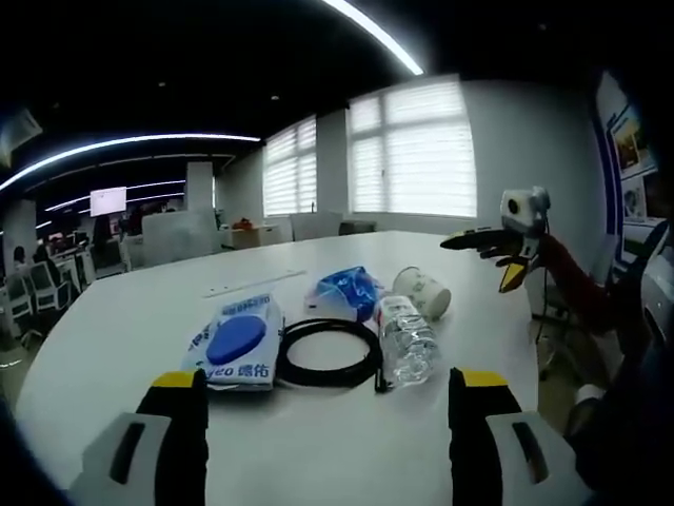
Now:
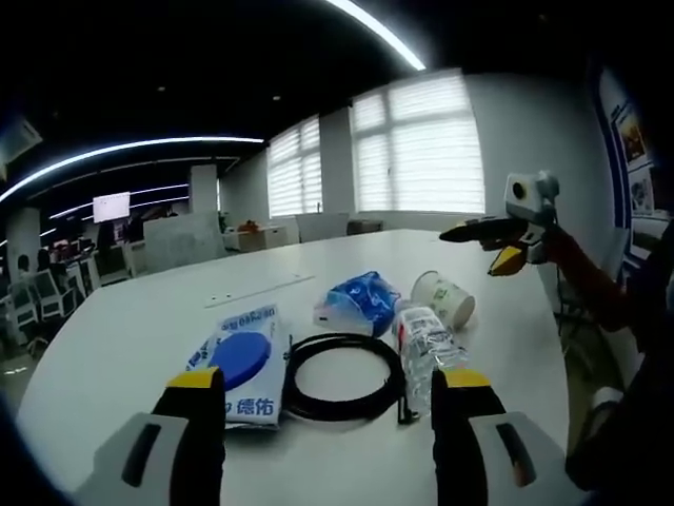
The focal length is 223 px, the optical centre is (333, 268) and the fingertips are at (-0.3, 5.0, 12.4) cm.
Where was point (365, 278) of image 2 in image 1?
[352, 272]
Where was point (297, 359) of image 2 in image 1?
[288, 340]
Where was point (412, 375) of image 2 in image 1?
[388, 352]
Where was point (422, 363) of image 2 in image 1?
[397, 340]
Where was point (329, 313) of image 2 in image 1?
[317, 302]
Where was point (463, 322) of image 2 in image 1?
[441, 312]
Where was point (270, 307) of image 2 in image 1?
[265, 295]
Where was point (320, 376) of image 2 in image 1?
[309, 352]
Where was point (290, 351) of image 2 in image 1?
[283, 330]
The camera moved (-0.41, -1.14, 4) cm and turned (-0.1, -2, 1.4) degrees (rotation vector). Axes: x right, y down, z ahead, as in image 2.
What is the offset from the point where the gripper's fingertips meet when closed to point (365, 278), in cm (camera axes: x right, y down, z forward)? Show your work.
Match in image 1: (352, 272)
Lens distortion: small
With the camera's turn undone = (352, 272) rotated by (0.1, 2, -1.4) degrees = (360, 271)
Disparity in y = 271 - 278 = -7 px, too small to triangulate
Depth: about 34.0 cm
Right of the camera = (x - centre x) * depth / focal length = (365 - 333) * 34.0 / 223 = 4.9 cm
Down from the camera = (y - centre y) * depth / focal length = (278 - 268) * 34.0 / 223 = 1.5 cm
Offset = (right, down, depth) - fingertips = (4.9, 1.5, 34.0) - (-0.3, 5.0, 12.4) = (5.2, -3.5, 21.6) cm
Between the fingers? no
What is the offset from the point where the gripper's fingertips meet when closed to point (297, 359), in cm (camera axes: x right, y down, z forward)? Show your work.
Match in image 1: (288, 340)
Lens distortion: too large to triangulate
Depth: about 23.6 cm
Right of the camera: about -4.1 cm
Down from the camera: about 10.4 cm
Offset = (right, down, depth) - fingertips = (-4.1, 10.4, 23.6) - (-0.3, 5.0, 12.4) = (-3.8, 5.4, 11.2) cm
Between the fingers? no
